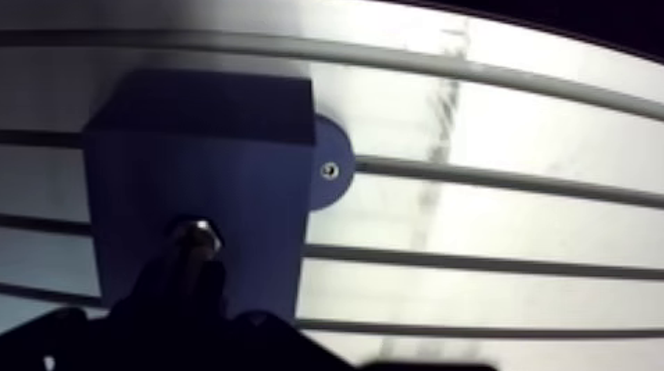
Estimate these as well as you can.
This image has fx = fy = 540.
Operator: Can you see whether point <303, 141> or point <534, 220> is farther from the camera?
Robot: point <534, 220>
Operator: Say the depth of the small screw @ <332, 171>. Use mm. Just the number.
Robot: 235
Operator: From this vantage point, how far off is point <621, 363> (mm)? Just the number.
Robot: 325
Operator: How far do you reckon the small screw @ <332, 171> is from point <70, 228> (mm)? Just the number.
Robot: 140
